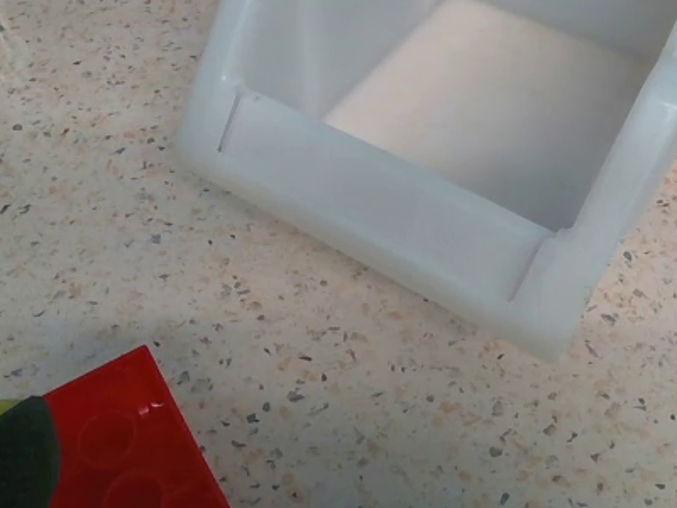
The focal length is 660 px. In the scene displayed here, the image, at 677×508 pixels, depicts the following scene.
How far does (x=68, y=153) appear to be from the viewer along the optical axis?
9.09 inches

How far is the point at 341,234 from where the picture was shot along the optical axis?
177 mm

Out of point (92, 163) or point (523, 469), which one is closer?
point (523, 469)

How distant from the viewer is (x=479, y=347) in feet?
0.613

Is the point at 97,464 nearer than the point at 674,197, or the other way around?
the point at 97,464

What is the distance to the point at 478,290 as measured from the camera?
0.529ft

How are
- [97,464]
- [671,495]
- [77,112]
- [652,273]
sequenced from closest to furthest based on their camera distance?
1. [97,464]
2. [671,495]
3. [652,273]
4. [77,112]

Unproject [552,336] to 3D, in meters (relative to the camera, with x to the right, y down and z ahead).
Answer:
(0.050, 0.019, 0.153)

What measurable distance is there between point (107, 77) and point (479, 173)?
149 millimetres

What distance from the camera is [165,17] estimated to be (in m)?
0.283

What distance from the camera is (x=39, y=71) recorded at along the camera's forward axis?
0.258 meters

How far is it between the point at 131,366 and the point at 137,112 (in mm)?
121

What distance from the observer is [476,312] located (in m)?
0.163

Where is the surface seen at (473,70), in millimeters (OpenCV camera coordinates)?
(55, -75, 263)

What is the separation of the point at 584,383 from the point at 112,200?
6.13 inches

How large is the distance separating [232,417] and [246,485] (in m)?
0.018

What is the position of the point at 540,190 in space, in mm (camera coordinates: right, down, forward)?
(70, -22, 223)

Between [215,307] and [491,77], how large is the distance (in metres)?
0.147

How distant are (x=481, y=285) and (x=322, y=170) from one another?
5.1 cm

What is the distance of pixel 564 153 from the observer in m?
0.234

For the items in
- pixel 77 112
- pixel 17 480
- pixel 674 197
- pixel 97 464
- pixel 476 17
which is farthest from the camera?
pixel 476 17

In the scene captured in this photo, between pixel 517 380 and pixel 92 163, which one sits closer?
pixel 517 380

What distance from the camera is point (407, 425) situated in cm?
17.3
